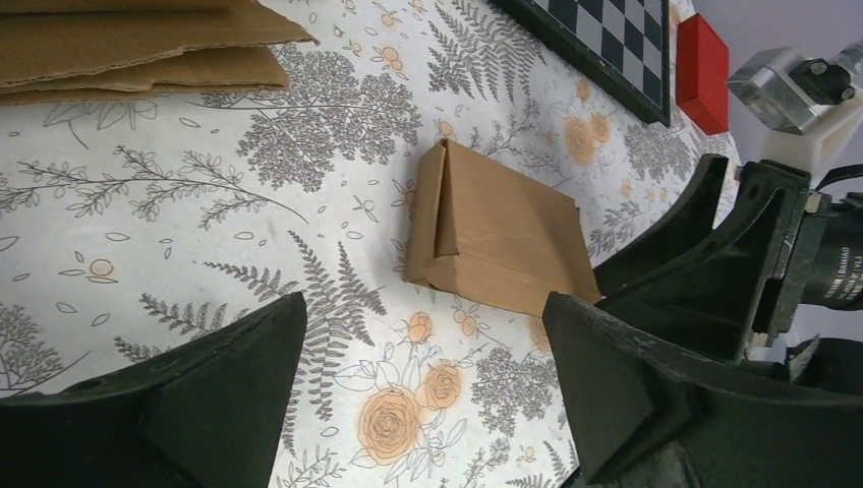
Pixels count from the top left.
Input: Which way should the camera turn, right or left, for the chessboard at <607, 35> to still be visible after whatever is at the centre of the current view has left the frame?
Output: right
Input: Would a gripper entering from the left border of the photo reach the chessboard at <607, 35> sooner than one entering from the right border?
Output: no
